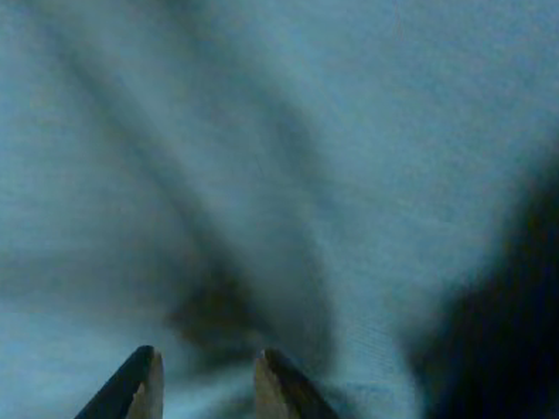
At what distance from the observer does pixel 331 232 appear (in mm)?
98

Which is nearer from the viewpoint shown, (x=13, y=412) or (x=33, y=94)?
(x=33, y=94)

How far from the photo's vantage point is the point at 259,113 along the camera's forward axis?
0.294 ft

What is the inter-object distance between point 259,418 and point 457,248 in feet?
0.173

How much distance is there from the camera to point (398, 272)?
10.1 centimetres

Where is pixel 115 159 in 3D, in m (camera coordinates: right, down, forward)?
(-0.035, -0.011, 0.093)

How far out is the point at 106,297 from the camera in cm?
10.4

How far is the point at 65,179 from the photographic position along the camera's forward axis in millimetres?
94

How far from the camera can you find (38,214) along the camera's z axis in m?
0.097

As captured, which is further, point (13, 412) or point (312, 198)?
point (13, 412)

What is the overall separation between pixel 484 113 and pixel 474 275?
3.3cm

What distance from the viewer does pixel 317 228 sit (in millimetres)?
98

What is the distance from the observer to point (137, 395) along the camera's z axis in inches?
2.77

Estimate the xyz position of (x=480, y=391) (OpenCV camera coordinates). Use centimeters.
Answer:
(4.5, 4.1, 11.3)

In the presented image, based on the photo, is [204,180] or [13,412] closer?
[204,180]

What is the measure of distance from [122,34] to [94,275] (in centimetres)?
5.4

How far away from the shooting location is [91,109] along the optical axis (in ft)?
0.292

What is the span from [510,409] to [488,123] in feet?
0.221

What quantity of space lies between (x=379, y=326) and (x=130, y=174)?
0.209 feet

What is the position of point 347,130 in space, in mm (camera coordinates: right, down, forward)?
(13, -15, 91)
